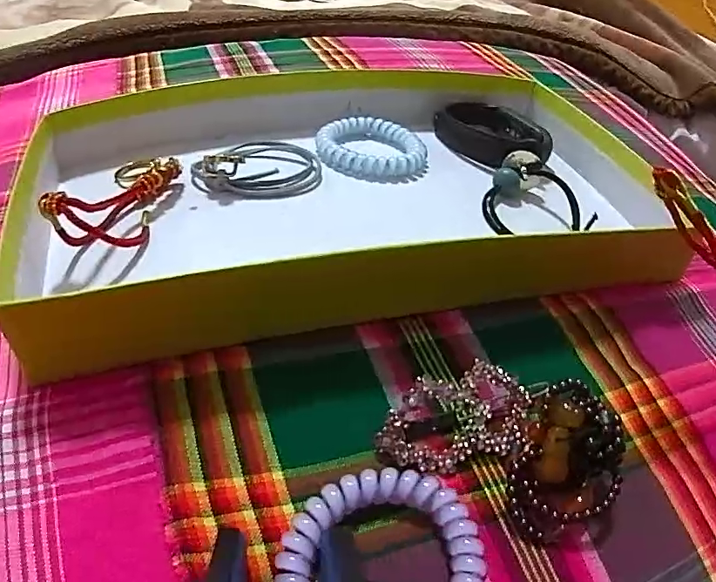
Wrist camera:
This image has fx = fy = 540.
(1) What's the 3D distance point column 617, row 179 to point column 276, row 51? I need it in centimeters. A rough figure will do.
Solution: 26 cm
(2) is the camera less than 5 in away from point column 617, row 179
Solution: no
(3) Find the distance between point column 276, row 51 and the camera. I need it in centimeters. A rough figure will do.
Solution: 38 cm
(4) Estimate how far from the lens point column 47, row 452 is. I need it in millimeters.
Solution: 126 mm
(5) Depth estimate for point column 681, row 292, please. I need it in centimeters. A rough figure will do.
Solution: 22 cm
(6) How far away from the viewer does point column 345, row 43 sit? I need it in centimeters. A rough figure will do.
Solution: 41 cm
